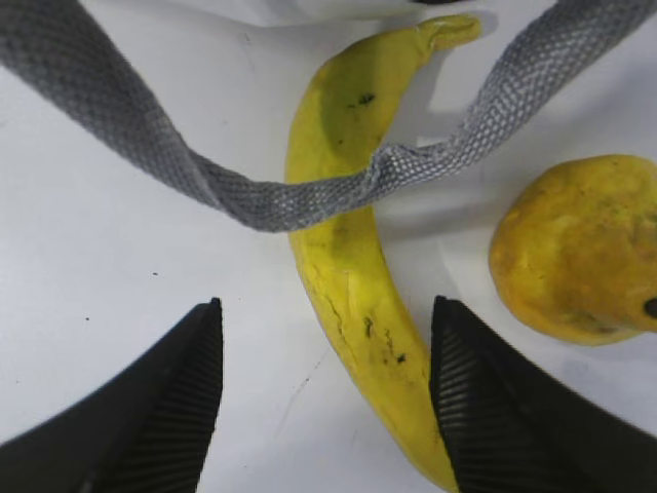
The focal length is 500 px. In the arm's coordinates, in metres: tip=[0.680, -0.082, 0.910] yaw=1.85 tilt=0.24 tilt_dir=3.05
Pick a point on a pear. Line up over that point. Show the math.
Pear: pixel (575, 247)
Going straight down, the gripper lands at: (307, 265)
Gap right in the image ≈ 0.084 m
Gap up in the image ≈ 0.011 m
Image right, in the arm's axes = (cos(yaw), sin(yaw)) = (cos(1.85), sin(1.85)) = (-0.276, 0.961)
Image up, in the arm's axes = (-sin(yaw), cos(yaw)) = (-0.961, -0.276)
Move = gap right × image right + gap up × image up = 0.084 × (-0.276, 0.961) + 0.011 × (-0.961, -0.276) = (-0.034, 0.078) m
Target = tip + move = (0.680, -0.082) + (-0.034, 0.078) = (0.646, -0.004) m
Length of the move = √((-0.034)² + 0.078²) = 0.085 m
Lined up before the move (within 0.02 m)? 0.085 ≥ 0.02, so no
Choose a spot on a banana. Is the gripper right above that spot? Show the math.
Banana: pixel (348, 247)
Going straight down, the gripper lands at: (307, 265)
Gap right in the image ≈ 0.015 m
Gap up in the image ≈ 0.007 m
Image right, in the arm's axes = (cos(yaw), sin(yaw)) = (cos(1.85), sin(1.85)) = (-0.276, 0.961)
Image up, in the arm's axes = (-sin(yaw), cos(yaw)) = (-0.961, -0.276)
Move = gap right × image right + gap up × image up = 0.015 × (-0.276, 0.961) + 0.007 × (-0.961, -0.276) = (-0.011, 0.012) m
Target = tip + move = (0.680, -0.082) + (-0.011, 0.012) = (0.669, -0.070) m
Length of the move = √((-0.011)² + 0.012²) = 0.016 m
Lined up (within 0.02 m)? 0.016 < 0.02, so yes
